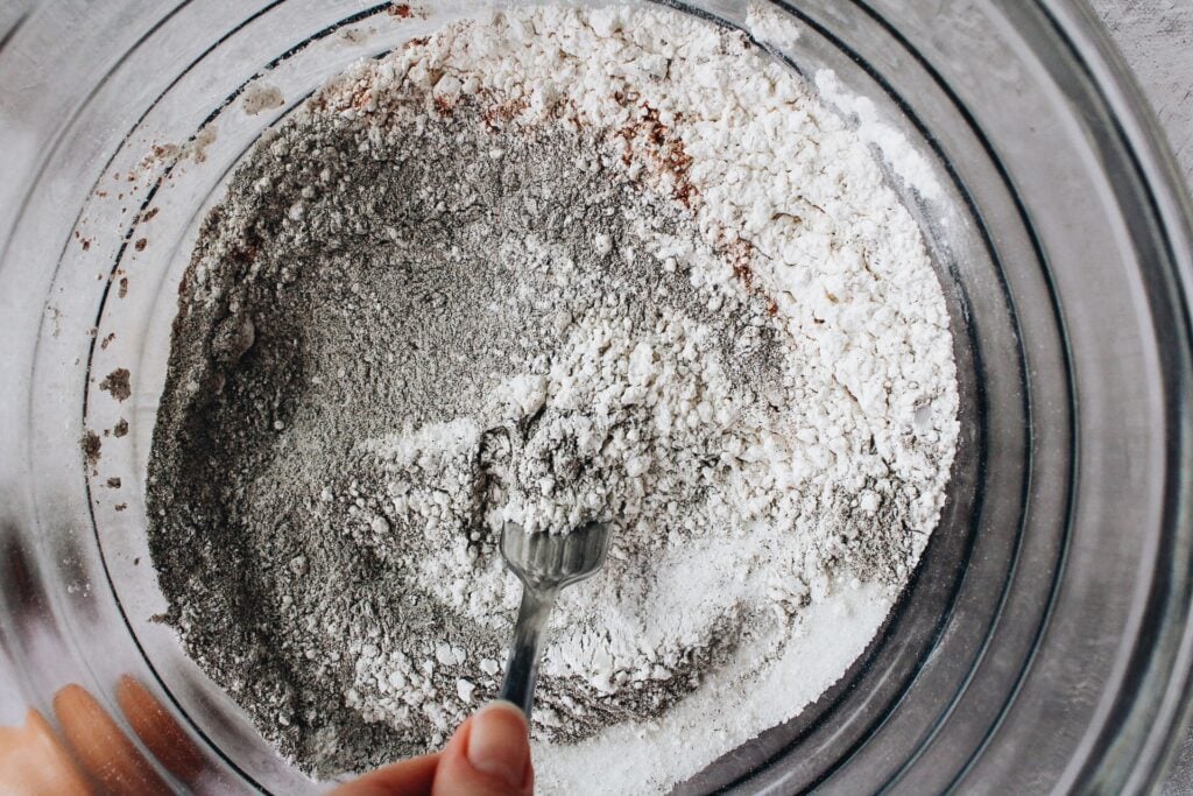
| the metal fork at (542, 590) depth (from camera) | 22.5 centimeters. |
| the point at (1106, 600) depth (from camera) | 23.3 centimeters. |
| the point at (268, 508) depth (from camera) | 24.1 centimeters. |
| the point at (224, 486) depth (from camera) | 24.1 centimeters. |
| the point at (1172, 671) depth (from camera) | 22.6 centimeters. |
